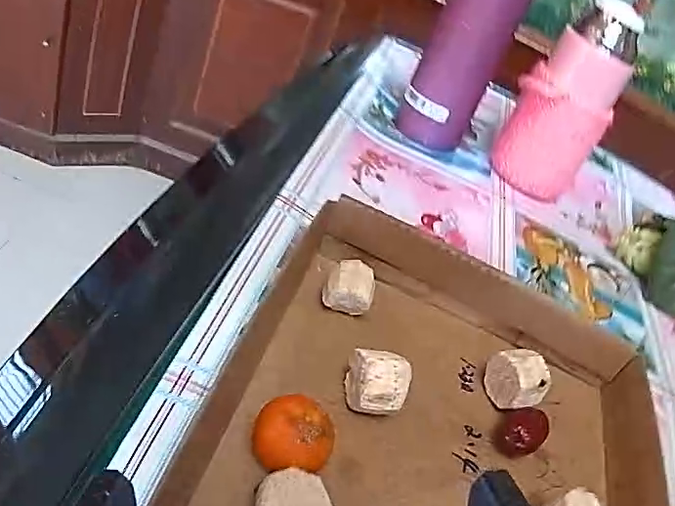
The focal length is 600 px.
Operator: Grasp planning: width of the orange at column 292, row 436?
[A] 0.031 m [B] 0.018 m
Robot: A
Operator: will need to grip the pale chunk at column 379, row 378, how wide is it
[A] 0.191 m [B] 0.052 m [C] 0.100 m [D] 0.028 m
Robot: D
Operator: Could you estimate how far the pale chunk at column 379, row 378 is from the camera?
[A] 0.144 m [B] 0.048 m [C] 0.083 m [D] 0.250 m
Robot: D
